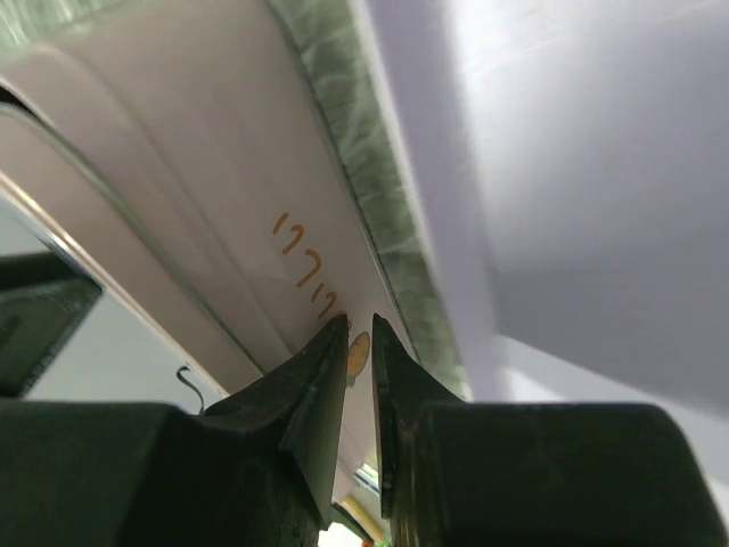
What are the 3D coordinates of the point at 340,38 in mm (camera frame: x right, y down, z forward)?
(-7, -52, 100)

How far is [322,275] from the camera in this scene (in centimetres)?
13.8

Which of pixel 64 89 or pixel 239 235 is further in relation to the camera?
pixel 239 235

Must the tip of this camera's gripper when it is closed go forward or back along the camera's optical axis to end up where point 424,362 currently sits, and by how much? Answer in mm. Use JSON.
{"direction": "forward", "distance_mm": 42}

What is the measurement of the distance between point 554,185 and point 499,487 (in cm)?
6.9

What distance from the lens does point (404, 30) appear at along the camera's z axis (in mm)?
76

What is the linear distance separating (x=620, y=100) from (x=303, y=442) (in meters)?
0.075

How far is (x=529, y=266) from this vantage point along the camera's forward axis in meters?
0.105

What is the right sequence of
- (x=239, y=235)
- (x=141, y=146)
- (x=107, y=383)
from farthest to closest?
1. (x=107, y=383)
2. (x=239, y=235)
3. (x=141, y=146)

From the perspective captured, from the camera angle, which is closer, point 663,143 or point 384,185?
point 663,143

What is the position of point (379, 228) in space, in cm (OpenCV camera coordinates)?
(0.2, -1.4, 14.3)

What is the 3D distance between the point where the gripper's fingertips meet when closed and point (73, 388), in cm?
75.5

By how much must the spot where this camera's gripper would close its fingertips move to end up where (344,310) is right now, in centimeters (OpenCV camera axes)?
(-0.4, -0.5, 0.2)

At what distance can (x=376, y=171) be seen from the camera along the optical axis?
0.124 m

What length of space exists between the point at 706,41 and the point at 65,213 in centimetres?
10.7

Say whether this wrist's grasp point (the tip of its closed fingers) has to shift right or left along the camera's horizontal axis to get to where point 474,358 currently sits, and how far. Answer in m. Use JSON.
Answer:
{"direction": "right", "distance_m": 0.036}

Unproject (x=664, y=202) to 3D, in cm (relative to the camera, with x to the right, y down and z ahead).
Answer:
(4.9, -1.1, 7.4)

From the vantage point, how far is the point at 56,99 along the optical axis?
8.0 centimetres

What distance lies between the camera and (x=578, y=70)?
69 mm

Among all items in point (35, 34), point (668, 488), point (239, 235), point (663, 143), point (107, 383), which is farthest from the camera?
point (107, 383)

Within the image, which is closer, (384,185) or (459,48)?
(459,48)

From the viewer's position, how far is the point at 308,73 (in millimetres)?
114

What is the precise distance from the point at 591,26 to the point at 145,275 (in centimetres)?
9.6

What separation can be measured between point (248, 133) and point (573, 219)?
7.5 cm

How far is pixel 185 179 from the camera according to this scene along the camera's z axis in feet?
0.324

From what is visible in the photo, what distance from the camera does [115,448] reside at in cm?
3.2

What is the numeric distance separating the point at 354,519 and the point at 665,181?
0.794m
